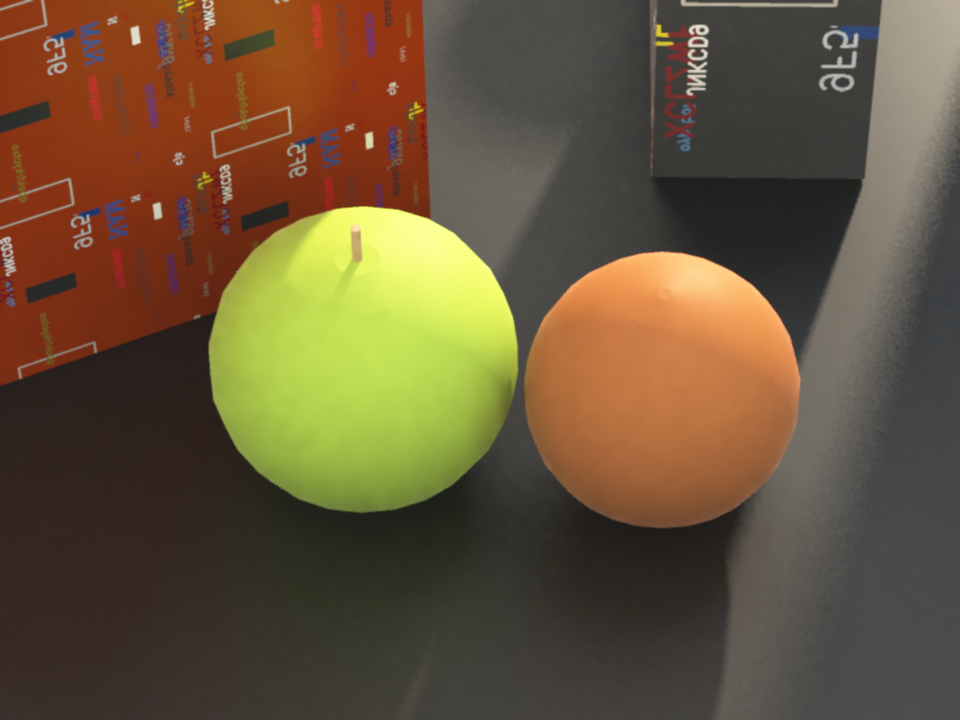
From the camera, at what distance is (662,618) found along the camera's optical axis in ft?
2.537

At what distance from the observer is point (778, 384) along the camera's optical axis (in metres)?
0.758

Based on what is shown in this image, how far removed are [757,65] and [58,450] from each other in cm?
20.8

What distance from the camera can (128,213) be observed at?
80.6cm

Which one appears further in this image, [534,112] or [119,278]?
[534,112]

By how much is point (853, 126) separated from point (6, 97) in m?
0.234

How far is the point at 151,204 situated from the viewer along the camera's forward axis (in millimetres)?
808

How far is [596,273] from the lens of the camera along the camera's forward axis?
771 millimetres

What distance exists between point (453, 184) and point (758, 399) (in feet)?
0.508

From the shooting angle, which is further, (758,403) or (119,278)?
(119,278)

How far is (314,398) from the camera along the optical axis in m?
0.751

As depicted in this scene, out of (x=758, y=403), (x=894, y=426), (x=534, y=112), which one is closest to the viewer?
(x=758, y=403)

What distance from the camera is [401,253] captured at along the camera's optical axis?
763 millimetres

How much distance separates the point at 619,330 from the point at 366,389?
0.199 feet

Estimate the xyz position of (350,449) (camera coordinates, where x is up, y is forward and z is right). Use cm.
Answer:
(-2.1, 75.5, -3.0)

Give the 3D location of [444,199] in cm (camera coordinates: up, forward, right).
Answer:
(4.4, 87.3, -1.0)

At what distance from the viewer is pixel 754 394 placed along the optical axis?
2.467 ft

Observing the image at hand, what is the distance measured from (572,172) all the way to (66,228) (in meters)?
0.152

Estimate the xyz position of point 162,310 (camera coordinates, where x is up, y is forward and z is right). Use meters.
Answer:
(0.013, 0.835, -0.082)

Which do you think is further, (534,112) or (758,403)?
(534,112)

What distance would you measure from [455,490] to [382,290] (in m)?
0.070

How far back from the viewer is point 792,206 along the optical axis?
2.851 ft

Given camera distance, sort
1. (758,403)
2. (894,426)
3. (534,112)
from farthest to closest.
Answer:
(534,112) > (894,426) > (758,403)
